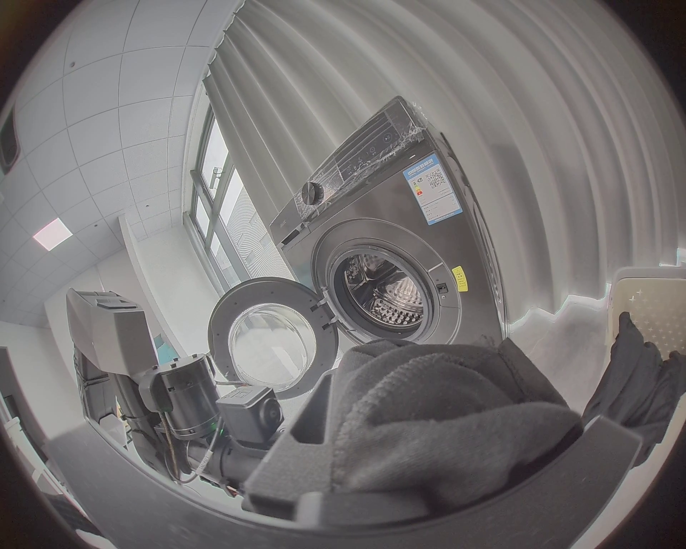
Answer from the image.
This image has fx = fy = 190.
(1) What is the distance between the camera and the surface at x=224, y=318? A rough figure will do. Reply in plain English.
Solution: The camera sees the surface at x=224, y=318 at a depth of 559 millimetres.
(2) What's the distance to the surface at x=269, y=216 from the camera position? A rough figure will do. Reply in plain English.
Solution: The surface at x=269, y=216 has a depth from the camera of 1260 millimetres.
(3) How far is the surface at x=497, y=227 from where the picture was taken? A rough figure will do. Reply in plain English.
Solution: The surface at x=497, y=227 has a depth from the camera of 543 millimetres.
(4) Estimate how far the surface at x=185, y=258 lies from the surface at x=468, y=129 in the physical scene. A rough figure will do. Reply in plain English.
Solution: The Euclidean distance from the surface at x=468, y=129 to the surface at x=185, y=258 measures 4520 millimetres.
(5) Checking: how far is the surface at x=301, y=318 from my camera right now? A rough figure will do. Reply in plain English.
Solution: From where the picture was taken, the surface at x=301, y=318 is about 608 millimetres away.
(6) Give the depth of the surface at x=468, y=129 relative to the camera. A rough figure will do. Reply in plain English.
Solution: The depth at the surface at x=468, y=129 is 481 millimetres.
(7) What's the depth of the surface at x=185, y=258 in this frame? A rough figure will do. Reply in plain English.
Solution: The z-distance from the camera to the surface at x=185, y=258 is 3090 millimetres.
